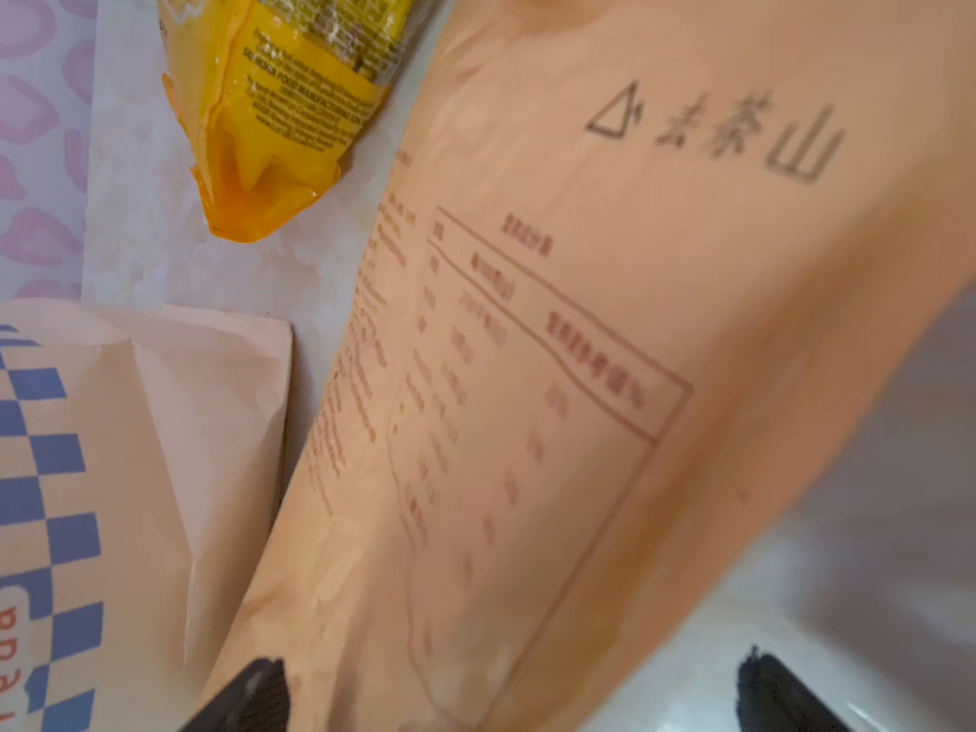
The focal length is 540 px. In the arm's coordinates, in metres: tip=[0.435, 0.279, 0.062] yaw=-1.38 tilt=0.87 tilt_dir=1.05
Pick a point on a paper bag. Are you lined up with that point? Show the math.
Paper bag: at (9, 467)
Where the gripper would land if lowered vertically: (636, 612)
Offset right in the image ≈ -0.130 m
Offset up in the image ≈ 0.032 m
Image right, in the arm's axes = (cos(yaw), sin(yaw)) = (cos(-1.38), sin(-1.38)) = (0.190, -0.982)
Image up, in the arm's axes = (-sin(yaw), cos(yaw)) = (0.982, 0.190)
Move = offset right × image right + offset up × image up = -0.130 × (0.190, -0.982) + 0.032 × (0.982, 0.190) = (0.007, 0.134) m
New position = tip + move = (0.435, 0.279) + (0.007, 0.134) = (0.442, 0.413) m
Distance to move = √(0.007² + 0.134²) = 0.134 m
Lined up (within 0.02 m)? 0.134 ≥ 0.02, so no
